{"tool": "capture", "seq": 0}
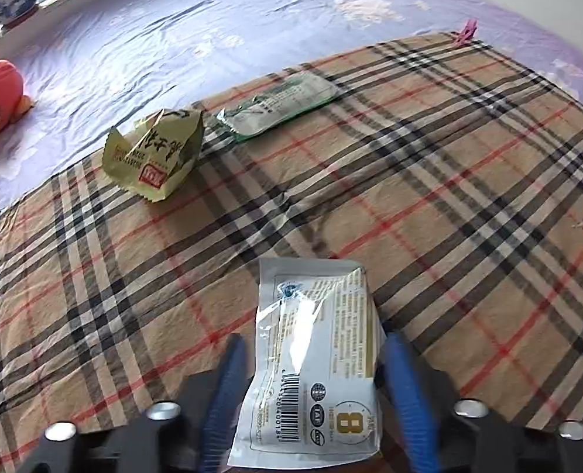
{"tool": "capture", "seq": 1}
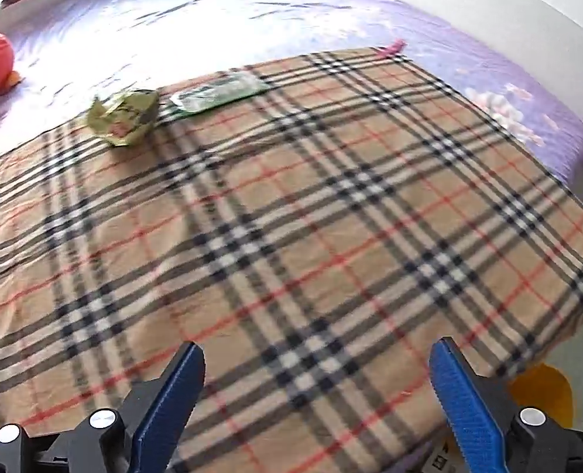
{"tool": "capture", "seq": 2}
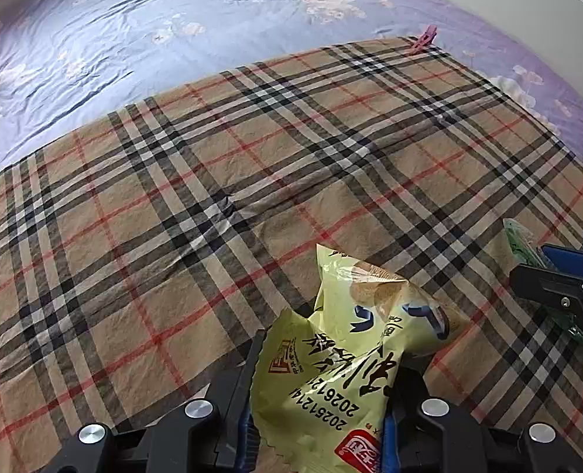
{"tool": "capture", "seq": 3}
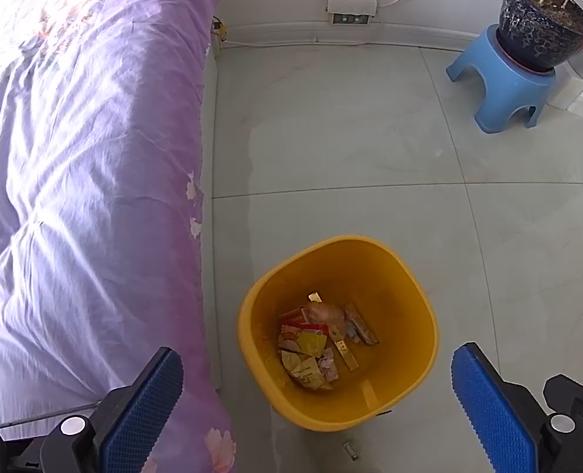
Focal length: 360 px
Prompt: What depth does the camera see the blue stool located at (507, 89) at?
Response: 78.5 cm.

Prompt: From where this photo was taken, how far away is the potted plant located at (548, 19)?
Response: Around 54.5 cm.

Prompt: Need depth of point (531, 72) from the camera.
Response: About 72.7 cm.

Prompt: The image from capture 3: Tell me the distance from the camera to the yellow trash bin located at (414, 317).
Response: 44.8 cm from the camera.

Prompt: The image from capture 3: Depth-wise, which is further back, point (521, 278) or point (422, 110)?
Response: Point (422, 110), I'd say.

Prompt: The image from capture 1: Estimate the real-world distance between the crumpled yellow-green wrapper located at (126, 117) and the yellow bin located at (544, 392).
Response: 85.1 cm

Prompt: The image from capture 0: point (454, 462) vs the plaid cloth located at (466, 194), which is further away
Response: It would be the plaid cloth located at (466, 194).

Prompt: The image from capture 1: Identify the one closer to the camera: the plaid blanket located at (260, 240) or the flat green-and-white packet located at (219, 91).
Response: The plaid blanket is the nearer one.

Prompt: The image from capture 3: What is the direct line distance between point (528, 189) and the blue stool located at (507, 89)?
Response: Estimated: 29.7 cm.

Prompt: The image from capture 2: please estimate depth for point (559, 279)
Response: I'd say 13.8 cm.

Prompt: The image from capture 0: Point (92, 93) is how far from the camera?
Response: 78.1 cm.

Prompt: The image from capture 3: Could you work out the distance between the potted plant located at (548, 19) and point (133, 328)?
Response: Around 95.9 cm.

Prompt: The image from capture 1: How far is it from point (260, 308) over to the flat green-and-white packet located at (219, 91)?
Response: ~22.7 cm

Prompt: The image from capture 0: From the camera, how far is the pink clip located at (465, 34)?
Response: About 32.7 cm from the camera.

